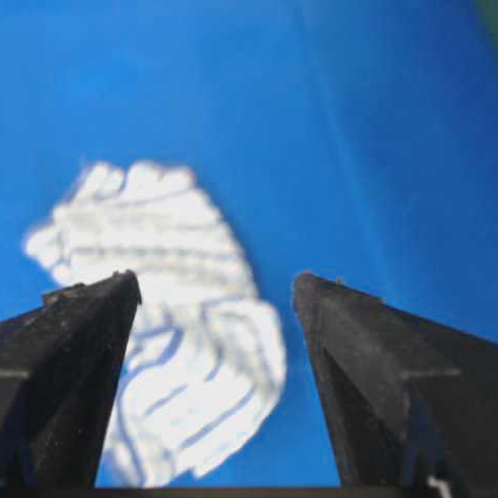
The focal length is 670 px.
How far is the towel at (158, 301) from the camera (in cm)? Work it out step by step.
Real span: about 21.1 cm
Opposite edges: (104, 163), (222, 462)
Span in pixels = sqrt((222 - 104)^2 + (462 - 163)^2) = 321 px
Distance from the camera = focal length * real span / span in pixels = 670 * 21.1 / 321 = 44.0 cm
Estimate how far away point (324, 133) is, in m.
0.486
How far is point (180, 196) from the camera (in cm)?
44.9
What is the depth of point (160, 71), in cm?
49.0
